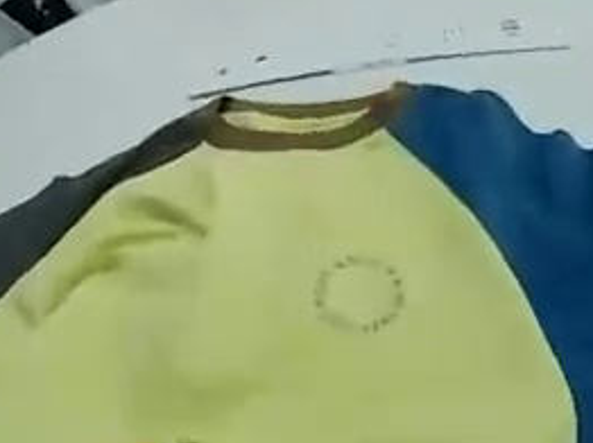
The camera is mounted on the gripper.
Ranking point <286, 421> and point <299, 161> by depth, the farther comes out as point <299, 161>.
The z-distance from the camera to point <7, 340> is 211 millimeters.
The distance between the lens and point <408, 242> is 186 millimeters.
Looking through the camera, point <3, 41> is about 2398 millimeters away.
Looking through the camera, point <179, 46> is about 500 millimeters away.
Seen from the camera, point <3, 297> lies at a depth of 242 millimeters.
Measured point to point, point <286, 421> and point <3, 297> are 196 millimeters apart.
